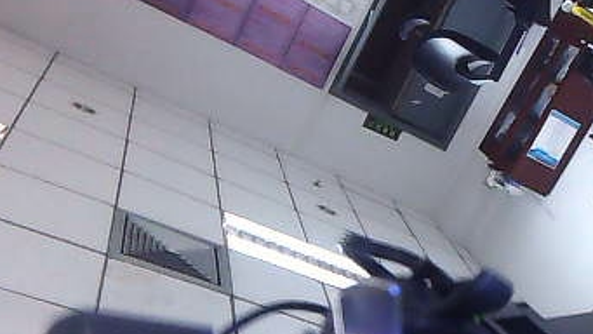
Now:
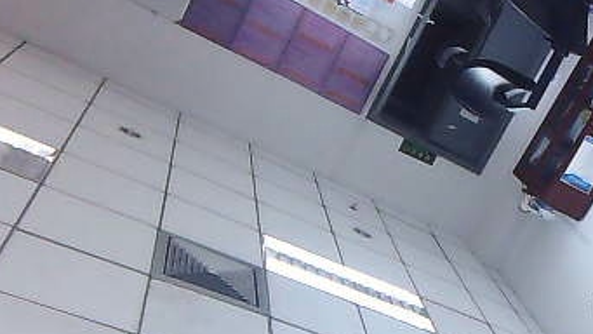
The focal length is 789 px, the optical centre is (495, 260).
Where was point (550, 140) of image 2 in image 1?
[516, 114]
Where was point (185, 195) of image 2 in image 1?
[142, 172]
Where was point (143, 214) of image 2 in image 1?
[99, 192]
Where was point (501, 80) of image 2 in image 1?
[463, 52]
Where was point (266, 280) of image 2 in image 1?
[228, 259]
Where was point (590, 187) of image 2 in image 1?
[556, 161]
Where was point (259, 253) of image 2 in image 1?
[221, 231]
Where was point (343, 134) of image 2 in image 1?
[305, 109]
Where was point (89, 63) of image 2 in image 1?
[39, 36]
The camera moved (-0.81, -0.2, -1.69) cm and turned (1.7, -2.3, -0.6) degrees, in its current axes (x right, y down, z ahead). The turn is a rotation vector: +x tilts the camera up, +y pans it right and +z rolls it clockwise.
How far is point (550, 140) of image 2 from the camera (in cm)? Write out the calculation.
In image 1: (516, 114)
Lens distortion: small
Corrected for the turn = (516, 114) rotated by (-1.7, 2.3, 0.6) degrees = (549, 138)
Shift in y = 138 - 140 = -2 px, too small to triangulate
Depth ≈ 584.0 cm
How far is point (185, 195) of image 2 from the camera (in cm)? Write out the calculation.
In image 1: (142, 172)
Lens distortion: small
Corrected for the turn = (142, 172) rotated by (-1.7, 2.3, 0.6) degrees = (181, 193)
Shift in x = 181 - 185 = -4 px, too small to triangulate
Depth ≈ 460.1 cm
